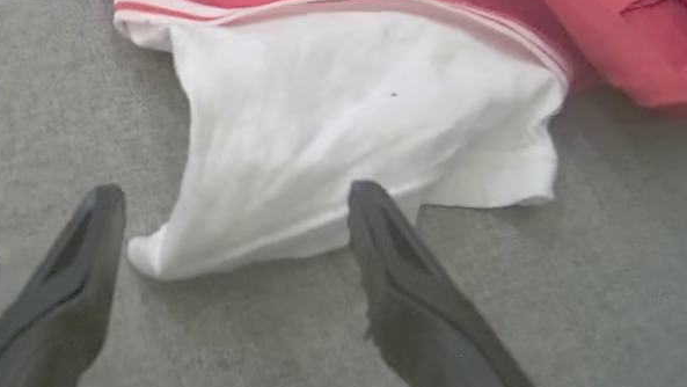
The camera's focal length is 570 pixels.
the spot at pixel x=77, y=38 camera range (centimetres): 16.5
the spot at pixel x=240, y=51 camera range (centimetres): 13.6
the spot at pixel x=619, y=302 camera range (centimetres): 18.5
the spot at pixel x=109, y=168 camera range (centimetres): 14.6
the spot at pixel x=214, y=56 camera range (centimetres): 13.1
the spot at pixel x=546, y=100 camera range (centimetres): 18.4
